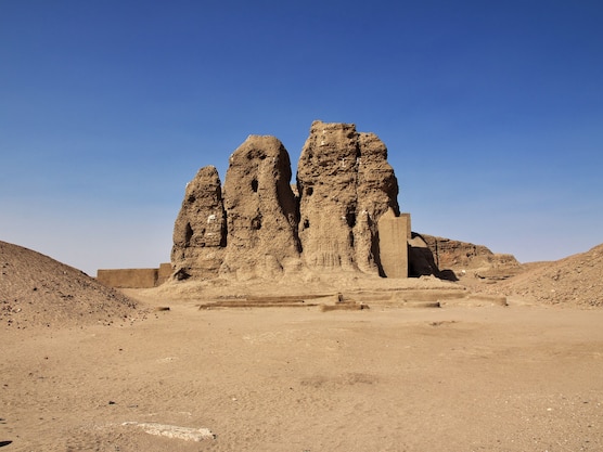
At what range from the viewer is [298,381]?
321 inches

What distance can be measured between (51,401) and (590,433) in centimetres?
688

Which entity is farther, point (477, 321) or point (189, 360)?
point (477, 321)

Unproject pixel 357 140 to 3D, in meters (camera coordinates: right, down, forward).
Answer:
(3.20, -4.92, 28.01)

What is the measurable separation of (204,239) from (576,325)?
20.8 m

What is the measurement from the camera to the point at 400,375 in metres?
8.43

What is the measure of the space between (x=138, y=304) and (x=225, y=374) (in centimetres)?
1153

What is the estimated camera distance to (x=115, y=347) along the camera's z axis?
429 inches

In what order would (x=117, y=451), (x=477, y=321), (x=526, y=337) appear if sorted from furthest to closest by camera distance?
(x=477, y=321), (x=526, y=337), (x=117, y=451)

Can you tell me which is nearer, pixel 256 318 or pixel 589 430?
pixel 589 430

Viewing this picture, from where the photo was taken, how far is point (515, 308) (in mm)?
17562

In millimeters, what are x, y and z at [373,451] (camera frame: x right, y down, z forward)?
(740, 2319, 5014)

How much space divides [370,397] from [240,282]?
1903 cm

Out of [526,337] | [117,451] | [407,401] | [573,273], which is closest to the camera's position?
[117,451]

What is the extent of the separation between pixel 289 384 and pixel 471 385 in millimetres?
2866

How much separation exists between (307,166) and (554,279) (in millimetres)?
14104

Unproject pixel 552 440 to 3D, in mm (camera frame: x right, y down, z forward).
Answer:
(2635, 2256, 5183)

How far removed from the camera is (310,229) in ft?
89.3

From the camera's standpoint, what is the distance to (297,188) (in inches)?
1175

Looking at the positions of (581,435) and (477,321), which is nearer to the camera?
(581,435)

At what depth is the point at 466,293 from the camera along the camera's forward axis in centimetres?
2049

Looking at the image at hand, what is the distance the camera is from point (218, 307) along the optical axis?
20.3 meters

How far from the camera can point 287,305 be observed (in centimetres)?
1980
